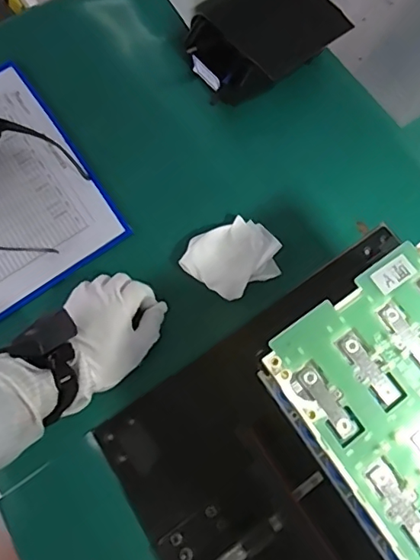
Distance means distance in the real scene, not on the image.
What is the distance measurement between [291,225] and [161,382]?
23.1 centimetres

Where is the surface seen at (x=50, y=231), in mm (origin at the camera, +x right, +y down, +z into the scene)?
(-189, -60, 627)

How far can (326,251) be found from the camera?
59.8 centimetres

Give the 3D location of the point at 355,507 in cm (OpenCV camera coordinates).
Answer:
(13.8, 21.2, 51.1)

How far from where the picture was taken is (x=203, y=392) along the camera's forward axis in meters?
0.575

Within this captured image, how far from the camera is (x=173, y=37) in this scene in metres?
0.663

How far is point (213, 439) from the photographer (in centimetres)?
56.1

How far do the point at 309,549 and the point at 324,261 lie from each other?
28.7 centimetres

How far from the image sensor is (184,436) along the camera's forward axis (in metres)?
0.568

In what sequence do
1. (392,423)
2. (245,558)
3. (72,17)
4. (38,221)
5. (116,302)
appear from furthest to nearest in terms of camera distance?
(72,17)
(38,221)
(116,302)
(245,558)
(392,423)

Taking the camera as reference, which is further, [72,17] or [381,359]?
[72,17]

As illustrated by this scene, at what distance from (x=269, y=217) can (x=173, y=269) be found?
0.427 ft

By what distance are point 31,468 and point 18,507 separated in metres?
0.035

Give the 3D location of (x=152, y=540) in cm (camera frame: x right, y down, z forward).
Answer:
(-5.3, 24.4, 53.3)

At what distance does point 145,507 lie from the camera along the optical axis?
0.548 meters

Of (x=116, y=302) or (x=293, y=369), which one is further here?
(x=116, y=302)

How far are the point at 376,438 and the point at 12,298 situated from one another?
0.421m

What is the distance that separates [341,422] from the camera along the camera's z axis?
0.404m

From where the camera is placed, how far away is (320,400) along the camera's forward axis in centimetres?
41.0

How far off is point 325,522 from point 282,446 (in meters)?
0.077

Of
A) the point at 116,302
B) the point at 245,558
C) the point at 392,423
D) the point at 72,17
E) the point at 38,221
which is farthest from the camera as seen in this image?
the point at 72,17

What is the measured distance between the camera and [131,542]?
21.08 inches
